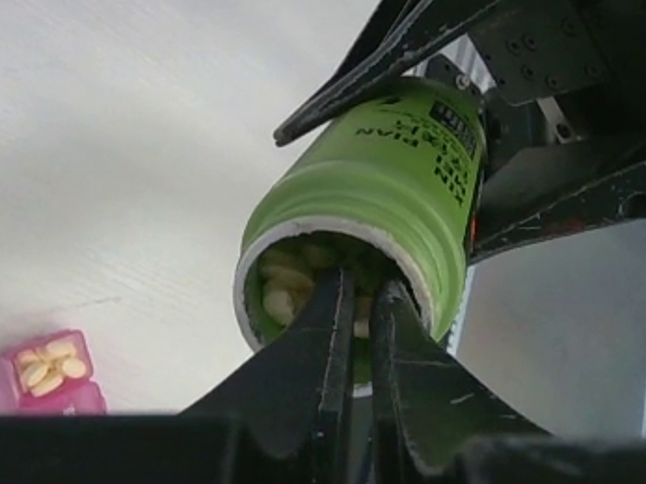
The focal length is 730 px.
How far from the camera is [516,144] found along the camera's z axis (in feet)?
0.834

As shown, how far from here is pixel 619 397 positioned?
0.800 m

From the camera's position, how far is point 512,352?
67.6 cm

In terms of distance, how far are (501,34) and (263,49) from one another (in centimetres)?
31.7

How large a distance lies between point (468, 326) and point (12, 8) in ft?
1.418

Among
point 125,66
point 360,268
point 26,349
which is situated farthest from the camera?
point 125,66

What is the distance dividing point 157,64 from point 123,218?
103mm

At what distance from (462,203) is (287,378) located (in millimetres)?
85

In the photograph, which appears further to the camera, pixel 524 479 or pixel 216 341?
pixel 216 341

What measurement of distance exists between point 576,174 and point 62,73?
12.61 inches

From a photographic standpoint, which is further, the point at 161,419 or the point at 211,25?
the point at 211,25

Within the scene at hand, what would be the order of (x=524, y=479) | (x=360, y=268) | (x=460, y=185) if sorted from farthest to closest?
(x=460, y=185), (x=360, y=268), (x=524, y=479)

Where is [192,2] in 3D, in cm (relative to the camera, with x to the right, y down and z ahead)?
(-8.7, -16.1, 48.4)

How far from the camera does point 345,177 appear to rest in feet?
0.481

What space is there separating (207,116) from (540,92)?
11.60 inches

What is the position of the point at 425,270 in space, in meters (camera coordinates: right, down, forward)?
(0.020, 0.005, 0.140)

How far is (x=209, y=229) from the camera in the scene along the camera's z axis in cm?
47.7

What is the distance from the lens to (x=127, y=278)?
43.6 cm

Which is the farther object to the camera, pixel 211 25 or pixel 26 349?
pixel 211 25

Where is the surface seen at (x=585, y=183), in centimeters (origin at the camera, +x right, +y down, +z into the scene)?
(7.1, -1.6, 19.4)

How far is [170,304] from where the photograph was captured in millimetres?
453

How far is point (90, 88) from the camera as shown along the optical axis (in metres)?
0.431

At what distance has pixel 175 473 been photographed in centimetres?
3.4
